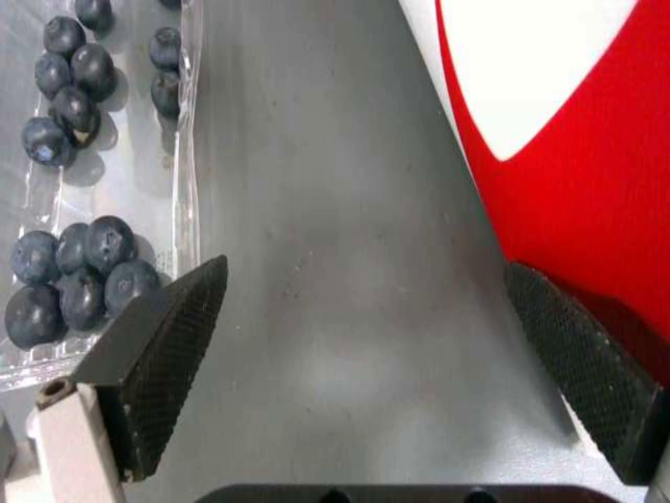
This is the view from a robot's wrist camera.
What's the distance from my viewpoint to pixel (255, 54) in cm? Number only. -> 18.8
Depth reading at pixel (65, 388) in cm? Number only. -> 6.5
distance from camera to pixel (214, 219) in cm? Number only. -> 16.5
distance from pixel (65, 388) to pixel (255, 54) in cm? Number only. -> 16.0
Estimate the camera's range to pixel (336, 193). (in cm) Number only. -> 16.4
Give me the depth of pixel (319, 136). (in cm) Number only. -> 17.2
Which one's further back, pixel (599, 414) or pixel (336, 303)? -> pixel (336, 303)
